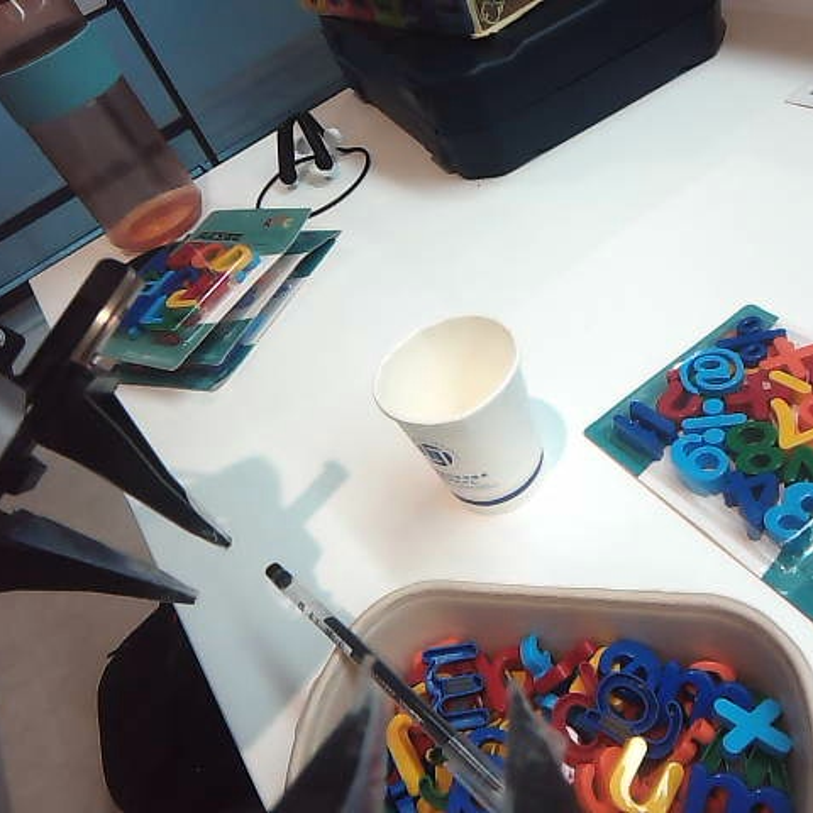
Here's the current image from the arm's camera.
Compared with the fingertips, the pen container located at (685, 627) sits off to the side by 7.1 cm to the right.
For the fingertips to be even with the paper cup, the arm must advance 28.7 cm.
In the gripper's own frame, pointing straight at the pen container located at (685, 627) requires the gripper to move down.
